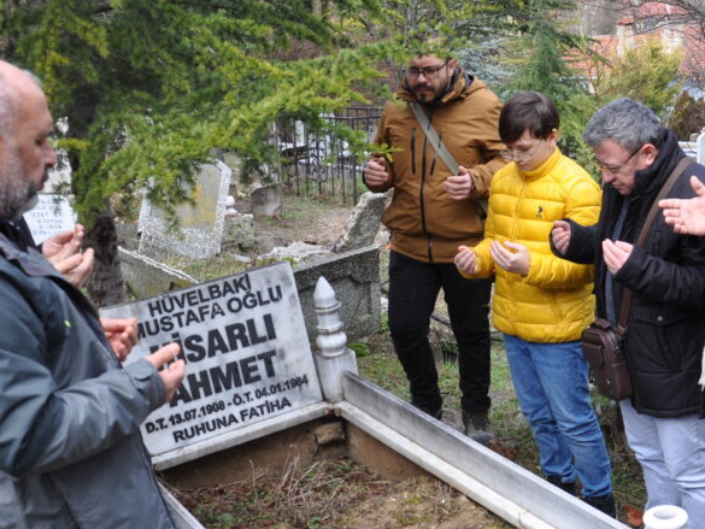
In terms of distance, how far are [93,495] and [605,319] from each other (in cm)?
201

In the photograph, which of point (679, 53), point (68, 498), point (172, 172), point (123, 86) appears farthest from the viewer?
point (679, 53)

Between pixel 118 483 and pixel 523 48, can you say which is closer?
pixel 118 483

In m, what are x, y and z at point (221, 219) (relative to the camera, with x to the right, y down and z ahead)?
(-1.20, -0.40, 9.76)

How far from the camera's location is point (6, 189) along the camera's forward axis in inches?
88.2

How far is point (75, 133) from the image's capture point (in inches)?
188

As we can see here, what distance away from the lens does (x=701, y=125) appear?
16198mm

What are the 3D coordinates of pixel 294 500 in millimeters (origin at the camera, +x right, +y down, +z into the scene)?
(-242, 1004, 4241)

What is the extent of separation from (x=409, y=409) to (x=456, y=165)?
1214mm

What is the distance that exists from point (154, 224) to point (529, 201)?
663cm

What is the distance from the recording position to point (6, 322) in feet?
6.78

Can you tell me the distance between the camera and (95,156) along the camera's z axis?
4118mm

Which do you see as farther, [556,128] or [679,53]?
[679,53]

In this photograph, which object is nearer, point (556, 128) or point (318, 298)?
point (556, 128)

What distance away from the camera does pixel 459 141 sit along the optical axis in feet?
15.6

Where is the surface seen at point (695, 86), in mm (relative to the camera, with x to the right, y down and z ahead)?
(6808, -3566, 19353)

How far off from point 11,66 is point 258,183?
438 inches

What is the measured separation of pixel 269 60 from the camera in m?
4.27

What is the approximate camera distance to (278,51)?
4.85 m

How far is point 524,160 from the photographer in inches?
154

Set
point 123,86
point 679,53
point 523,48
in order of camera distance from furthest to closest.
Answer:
point 679,53 → point 523,48 → point 123,86

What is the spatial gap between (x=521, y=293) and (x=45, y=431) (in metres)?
2.36

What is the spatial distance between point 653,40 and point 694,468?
14.0 m
